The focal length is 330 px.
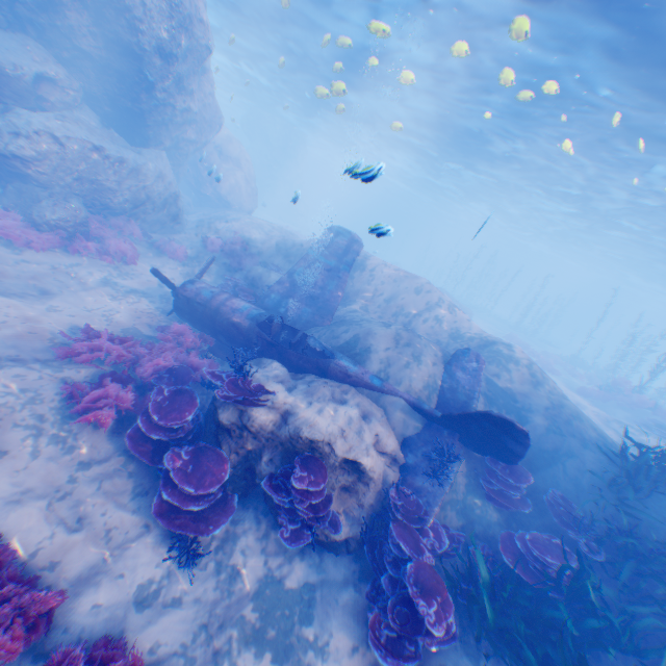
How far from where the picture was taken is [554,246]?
167ft

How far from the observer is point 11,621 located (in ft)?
12.4

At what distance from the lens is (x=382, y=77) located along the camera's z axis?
67.6 feet

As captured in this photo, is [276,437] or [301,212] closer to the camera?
[276,437]

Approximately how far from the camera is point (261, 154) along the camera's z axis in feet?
159

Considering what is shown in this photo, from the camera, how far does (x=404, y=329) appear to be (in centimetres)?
988

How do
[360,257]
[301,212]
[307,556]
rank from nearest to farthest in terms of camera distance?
[307,556], [360,257], [301,212]

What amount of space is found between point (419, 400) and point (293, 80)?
31.1 metres

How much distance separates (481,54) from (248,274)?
544 inches

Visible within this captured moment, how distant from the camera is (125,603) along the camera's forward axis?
485 centimetres

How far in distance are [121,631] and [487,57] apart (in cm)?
2106

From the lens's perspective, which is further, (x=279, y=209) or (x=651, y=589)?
(x=279, y=209)

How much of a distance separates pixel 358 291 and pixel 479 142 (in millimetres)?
17674

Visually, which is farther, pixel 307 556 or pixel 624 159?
pixel 624 159

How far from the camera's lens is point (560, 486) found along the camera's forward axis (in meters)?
8.50

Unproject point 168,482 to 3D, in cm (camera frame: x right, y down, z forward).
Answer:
(-291, 263, 587)

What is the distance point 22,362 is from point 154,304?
15.8 ft

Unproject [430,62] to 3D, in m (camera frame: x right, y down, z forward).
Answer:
(4.89, -13.56, 16.72)

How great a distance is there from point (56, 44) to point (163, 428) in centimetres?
1533

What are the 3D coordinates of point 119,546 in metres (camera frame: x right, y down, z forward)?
(-3.45, 3.45, 5.37)

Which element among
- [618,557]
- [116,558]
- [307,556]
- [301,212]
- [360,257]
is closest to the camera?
[116,558]

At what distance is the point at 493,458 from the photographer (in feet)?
26.7

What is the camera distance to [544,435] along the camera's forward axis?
30.8 feet
